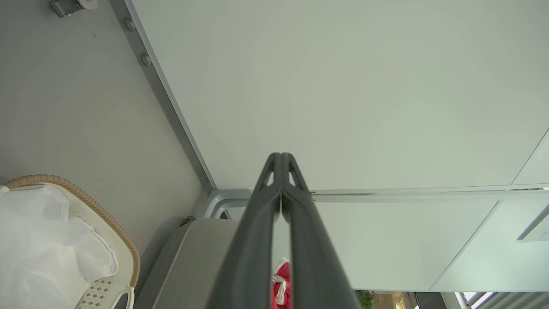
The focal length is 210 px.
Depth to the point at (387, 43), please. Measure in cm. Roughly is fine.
Its depth is about 51 cm.

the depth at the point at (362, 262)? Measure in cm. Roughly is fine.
The camera is 106 cm from the point at (362, 262).

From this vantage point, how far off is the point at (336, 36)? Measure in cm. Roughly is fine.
Close to 52 cm.

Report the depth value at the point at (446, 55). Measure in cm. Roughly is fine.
It's roughly 50 cm from the lens.

